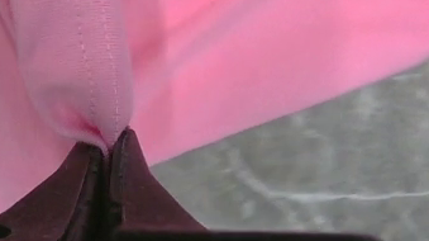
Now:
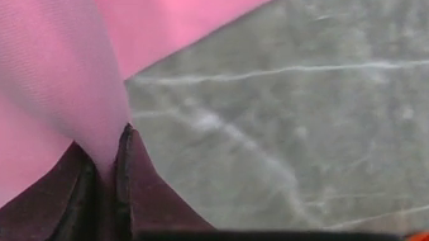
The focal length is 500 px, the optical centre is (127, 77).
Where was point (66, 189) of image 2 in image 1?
on the gripper
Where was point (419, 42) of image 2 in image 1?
out of view
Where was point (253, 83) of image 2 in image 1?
[394, 204]
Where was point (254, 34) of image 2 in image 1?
[406, 152]
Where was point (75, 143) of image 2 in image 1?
on the gripper
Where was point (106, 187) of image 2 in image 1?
on the gripper
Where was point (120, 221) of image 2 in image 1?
on the gripper
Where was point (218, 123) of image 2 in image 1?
out of view
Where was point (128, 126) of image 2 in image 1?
on the gripper
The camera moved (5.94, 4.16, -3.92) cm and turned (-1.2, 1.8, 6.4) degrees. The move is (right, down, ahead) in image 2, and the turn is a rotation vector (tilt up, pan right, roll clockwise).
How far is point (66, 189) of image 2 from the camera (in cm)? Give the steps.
Same point in image 1: it moves with the camera, so can't triangulate
Depth by eye ≈ 9.6 cm
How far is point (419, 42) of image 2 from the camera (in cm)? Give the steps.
Same point in image 1: out of view, so can't triangulate
Depth by eye ≈ 31.7 cm
